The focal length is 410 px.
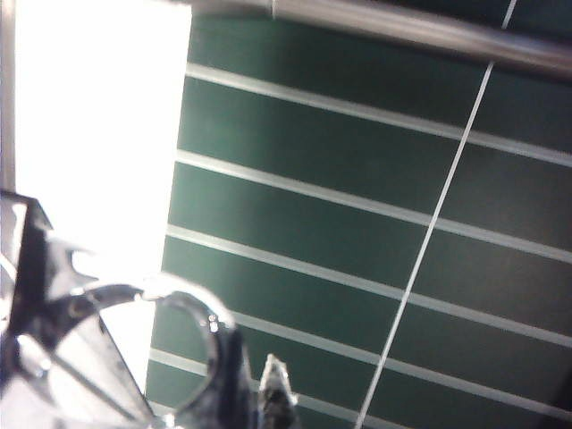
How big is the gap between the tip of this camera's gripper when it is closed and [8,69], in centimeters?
24.2

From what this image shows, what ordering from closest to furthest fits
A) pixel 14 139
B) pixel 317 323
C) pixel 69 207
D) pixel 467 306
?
1. pixel 14 139
2. pixel 69 207
3. pixel 467 306
4. pixel 317 323

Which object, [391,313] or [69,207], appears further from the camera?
[391,313]

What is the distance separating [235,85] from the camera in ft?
1.134

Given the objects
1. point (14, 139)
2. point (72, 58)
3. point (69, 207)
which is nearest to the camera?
point (14, 139)

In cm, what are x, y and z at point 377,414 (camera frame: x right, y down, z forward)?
(9.1, 21.2, 43.0)

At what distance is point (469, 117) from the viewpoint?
12.72 inches

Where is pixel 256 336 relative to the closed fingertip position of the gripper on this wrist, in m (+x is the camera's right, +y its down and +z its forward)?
(-0.027, 0.091, 0.327)

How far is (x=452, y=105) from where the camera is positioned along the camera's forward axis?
322mm

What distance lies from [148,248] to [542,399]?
410 mm

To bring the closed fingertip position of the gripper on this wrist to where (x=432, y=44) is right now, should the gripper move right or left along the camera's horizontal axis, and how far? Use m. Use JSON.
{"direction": "right", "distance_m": 0.091}

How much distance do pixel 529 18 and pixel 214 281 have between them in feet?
1.133

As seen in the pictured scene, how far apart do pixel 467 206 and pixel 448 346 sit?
14.1 centimetres

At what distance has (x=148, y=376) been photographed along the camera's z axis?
0.463 metres

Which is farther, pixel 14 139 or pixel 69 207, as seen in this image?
pixel 69 207

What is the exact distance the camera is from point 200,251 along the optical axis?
402 mm

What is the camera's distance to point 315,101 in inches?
13.34

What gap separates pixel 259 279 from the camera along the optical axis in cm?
40.1

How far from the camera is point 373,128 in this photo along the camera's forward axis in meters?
0.338

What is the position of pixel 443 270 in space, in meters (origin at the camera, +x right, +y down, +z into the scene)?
(0.138, 0.052, 0.368)

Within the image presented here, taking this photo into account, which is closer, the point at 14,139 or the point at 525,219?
the point at 14,139

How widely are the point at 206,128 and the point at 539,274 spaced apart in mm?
319

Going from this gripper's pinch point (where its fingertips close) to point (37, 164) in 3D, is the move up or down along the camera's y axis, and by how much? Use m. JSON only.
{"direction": "up", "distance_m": 0.071}

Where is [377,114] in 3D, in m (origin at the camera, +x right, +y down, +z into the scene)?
(0.071, -0.081, 0.334)

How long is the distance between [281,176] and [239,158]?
0.042 meters

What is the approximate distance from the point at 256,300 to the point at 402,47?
10.59 inches

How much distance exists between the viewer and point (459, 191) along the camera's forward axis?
34.4 cm
